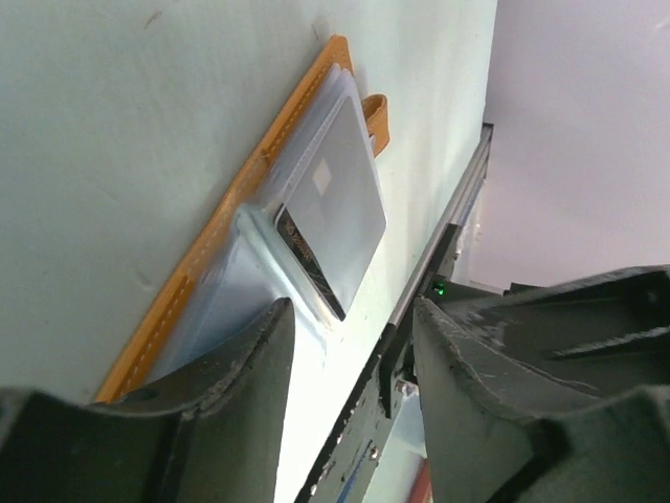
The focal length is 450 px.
> depth of the point at (357,362)
(in cm) Just the number.
28.2
> The point at (652,250) or the point at (135,378): which one is farther away from the camera?
point at (652,250)
> distance from the point at (137,118) to the point at (197,175) (cm)? Just the number.
2.3
> Estimate the distance that separates the point at (357,362) and the point at (91,386). (in cm) Just the number.
19.7
> distance camera the point at (386,350)
(in cm) Just the number.
33.1
> Could you estimate how far the point at (91,386) is from the camera (cm)? Just the number.
10.1
> Depth estimate for the point at (137,118), please. (in cm) Just the number.
9.6
> Estimate how far from the lens the point at (197,175) is. (in cm) Just the number.
11.7
